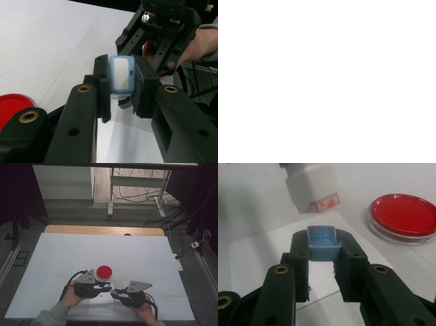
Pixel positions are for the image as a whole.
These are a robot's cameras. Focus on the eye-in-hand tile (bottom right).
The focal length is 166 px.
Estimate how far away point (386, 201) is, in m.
0.21
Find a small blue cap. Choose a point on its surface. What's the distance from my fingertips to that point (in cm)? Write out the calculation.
Where the fingertips would meet: at (319, 244), depth ~ 11.2 cm
Small blue cap: at (322, 243), depth ~ 9.1 cm
Ahead = object depth - fingertip depth = 9.1 - 11.2 = -2.1 cm
Right of the fingertips ~ 0.0 cm
Down from the fingertips ~ -0.2 cm
Distance = sqrt(ahead**2 + right**2 + down**2) = sqrt((-2.1)**2 + 0.0**2 + (-0.2)**2) = 2.1 cm
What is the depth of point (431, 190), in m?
0.24
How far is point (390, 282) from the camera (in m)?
0.06
